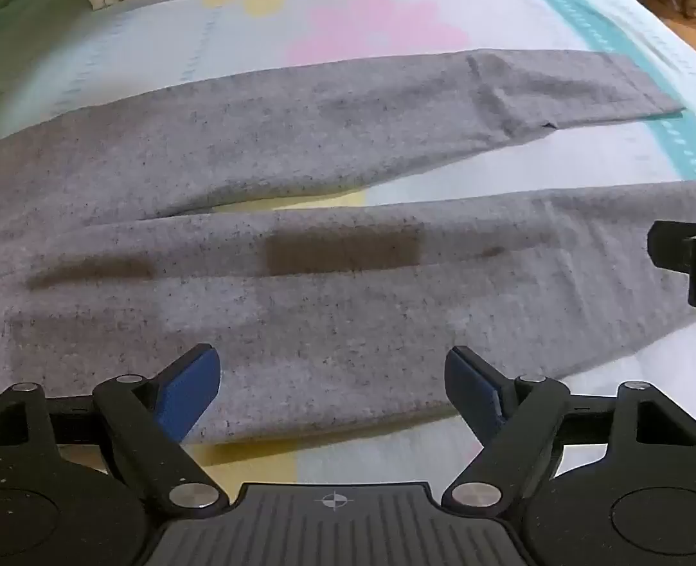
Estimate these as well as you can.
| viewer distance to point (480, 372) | 115 mm |
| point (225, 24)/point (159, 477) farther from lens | point (225, 24) |
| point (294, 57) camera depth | 530 mm |
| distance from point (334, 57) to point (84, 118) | 301 mm |
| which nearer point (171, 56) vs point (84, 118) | point (84, 118) |
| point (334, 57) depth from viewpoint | 530 mm |
